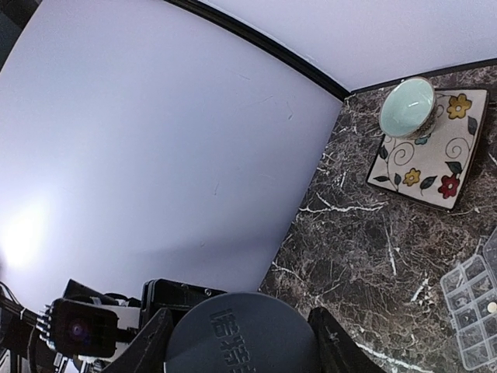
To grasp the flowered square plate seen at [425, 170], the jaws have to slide right.
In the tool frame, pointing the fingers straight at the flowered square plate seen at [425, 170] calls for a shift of 11.6 in right and 1.7 in down.
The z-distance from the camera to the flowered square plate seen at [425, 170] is 14.0 in.
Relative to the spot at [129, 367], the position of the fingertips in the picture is higher.
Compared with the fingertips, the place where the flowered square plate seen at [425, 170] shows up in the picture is higher.
